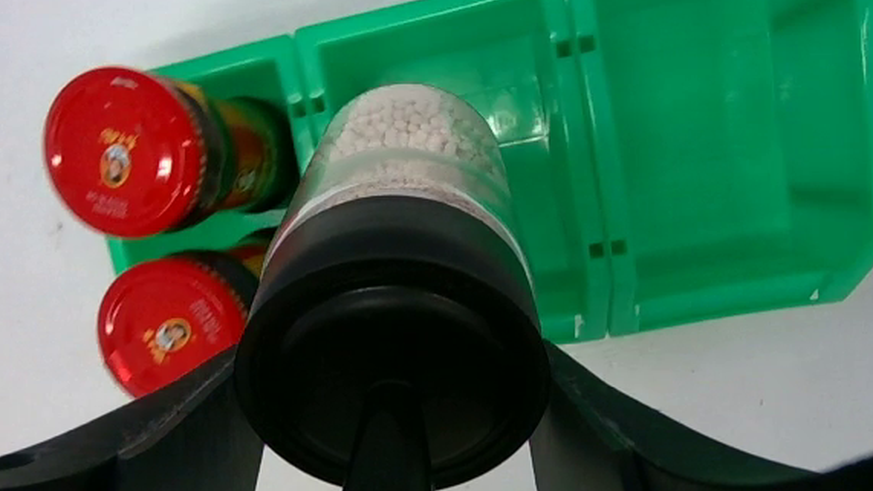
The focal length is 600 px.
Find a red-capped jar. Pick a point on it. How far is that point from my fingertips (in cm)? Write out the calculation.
Where the fingertips would meet: pixel (400, 348), depth: about 14.9 cm
Red-capped jar: pixel (147, 156), depth: about 22.4 cm
Forward = object depth - fingertip depth = 22.4 - 14.9 = 7.5 cm
Right of the fingertips: about -9.8 cm
Down from the fingertips: about -6.4 cm
Total distance = sqrt(forward^2 + right^2 + down^2) = sqrt(7.5^2 + (-9.8)^2 + (-6.4)^2) = 13.9 cm
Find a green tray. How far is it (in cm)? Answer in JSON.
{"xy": [684, 109], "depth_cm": 32.0}
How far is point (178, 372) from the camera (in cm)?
24.0
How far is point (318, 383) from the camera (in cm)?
10.8
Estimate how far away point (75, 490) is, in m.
0.064
